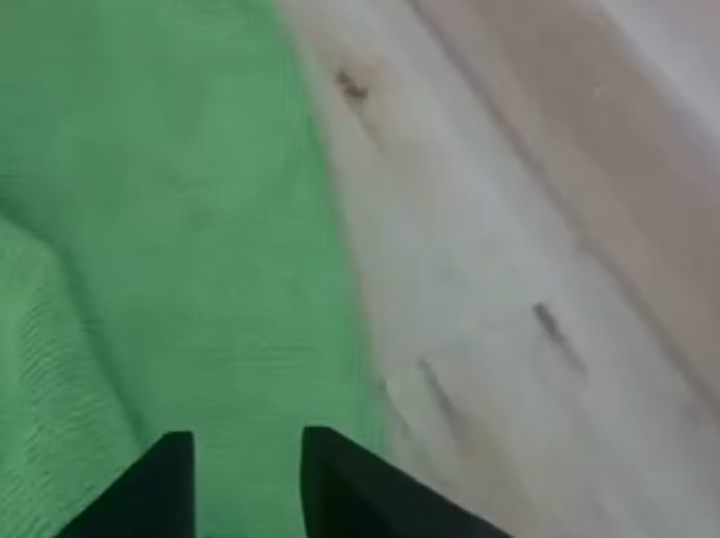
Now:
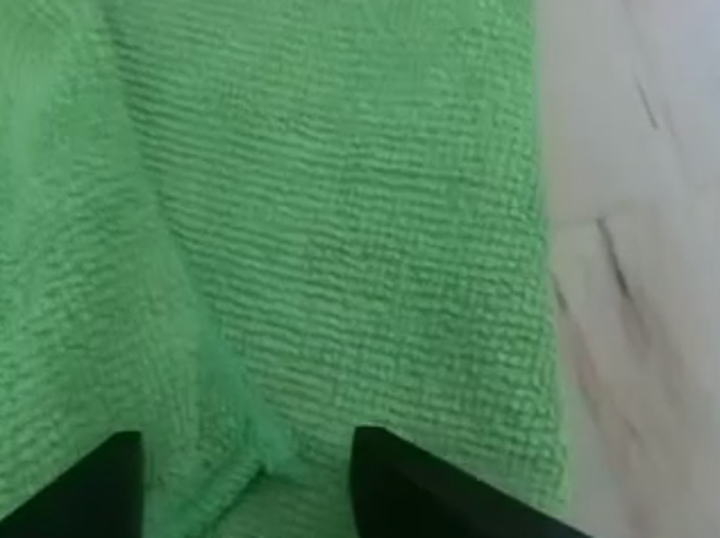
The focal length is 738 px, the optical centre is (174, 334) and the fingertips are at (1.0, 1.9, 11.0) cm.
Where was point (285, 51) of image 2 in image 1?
[172, 271]
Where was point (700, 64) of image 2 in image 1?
[472, 235]
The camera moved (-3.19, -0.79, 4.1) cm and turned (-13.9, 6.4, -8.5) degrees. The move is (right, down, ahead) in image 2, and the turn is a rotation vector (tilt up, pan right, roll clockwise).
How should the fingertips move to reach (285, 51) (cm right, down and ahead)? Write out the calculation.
Match in image 1: (172, 271)
Lens distortion: small
With the camera's turn undone = (172, 271) rotated by (13.9, -6.4, 8.5) degrees = (111, 77)
Shift in x = 111 - 285 = -174 px
Pixels from centre = 111 - 174 = -63 px
Depth = (focal length * move right - pixels from centre * move ahead) / shift = (738 * (-3.19) - (-63) * 4.1) / (-174) = (-2354.22 - (-258.3)) / (-174) = -2095.92 / (-174) = 12.0 cm
Right of the camera = (x - centre x) * depth / focal length = (285 - 174) * 12.0 / 738 = 1.8 cm
Down from the camera = (y - centre y) * depth / focal length = (51 - 334) * 12.0 / 738 = -4.6 cm
Offset = (right, down, depth) - fingertips = (1.8, -4.6, 12.0) - (1.0, 1.9, 11.0) = (0.8, -6.5, 1.0) cm
Between the fingers? no
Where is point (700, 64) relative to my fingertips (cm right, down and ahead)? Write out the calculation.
Match in image 1: (472, 235)
Lens distortion: small
With the camera's turn undone = (472, 235) rotated by (13.9, -6.4, 8.5) degrees = (418, 93)
Shift in x = 418 - 700 = -282 px
Pixels from centre = 418 - 174 = 244 px
Depth = (focal length * move right - pixels from centre * move ahead) / shift = (738 * (-3.19) - 244 * 4.1) / (-282) = (-2354.22 - 1000.4) / (-282) = -3354.62 / (-282) = 11.9 cm
Right of the camera = (x - centre x) * depth / focal length = (700 - 174) * 11.9 / 738 = 8.5 cm
Down from the camera = (y - centre y) * depth / focal length = (64 - 334) * 11.9 / 738 = -4.4 cm
Offset = (right, down, depth) - fingertips = (8.5, -4.4, 11.9) - (1.0, 1.9, 11.0) = (7.5, -6.3, 0.9) cm
Between the fingers? no
